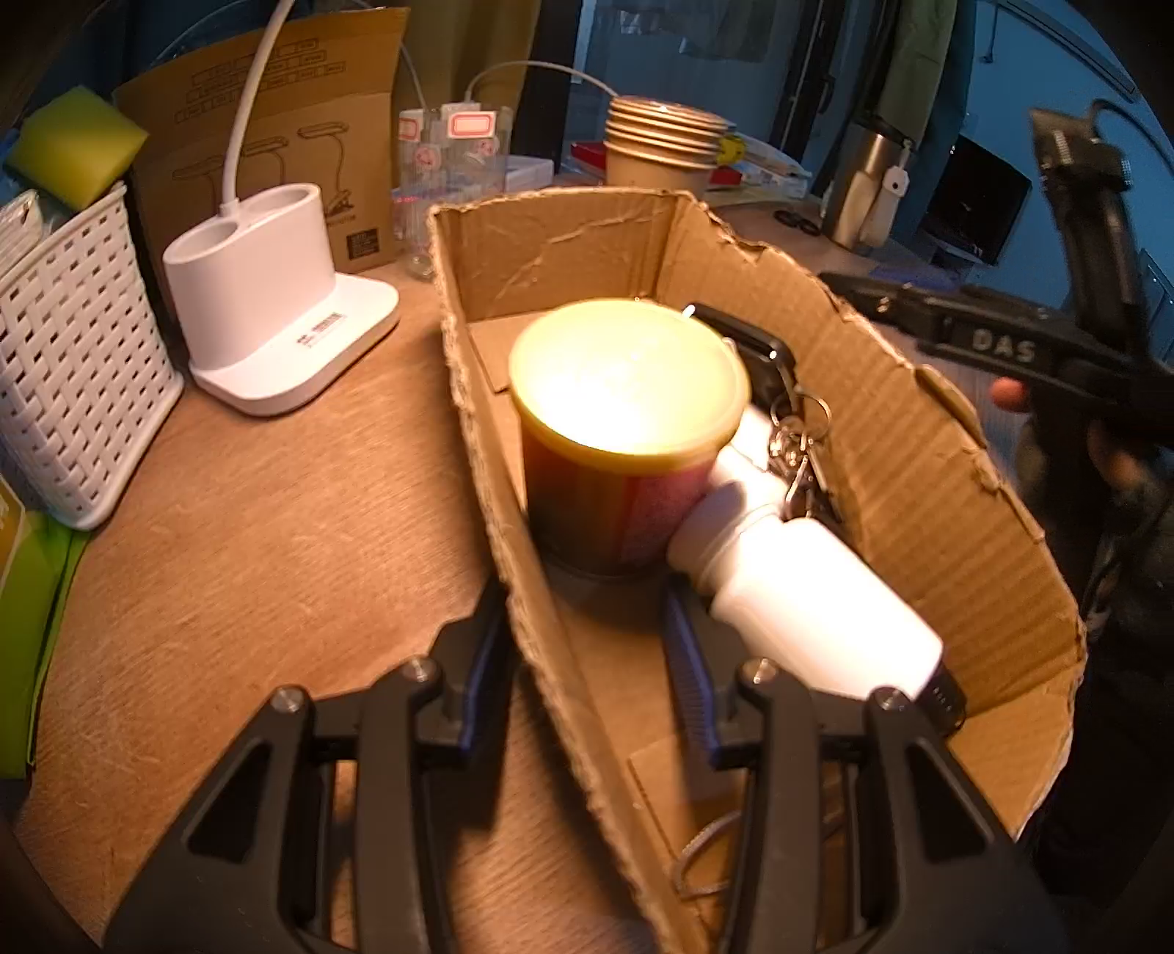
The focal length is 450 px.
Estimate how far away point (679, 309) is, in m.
0.213
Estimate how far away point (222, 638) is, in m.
0.101
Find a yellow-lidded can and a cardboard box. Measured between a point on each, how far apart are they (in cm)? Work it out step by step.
Yellow-lidded can: at (629, 398), depth ≈ 9.4 cm
Cardboard box: at (935, 518), depth ≈ 11.0 cm
Gap in the image plane ≈ 10.6 cm
Depth gap = 11.0 − 9.4 = 1.6 cm
Straight-line distance = √(gap in the image plane² + depth gap²) = √(10.6² + 1.6²) = 10.7 cm
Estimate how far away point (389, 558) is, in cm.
13.0
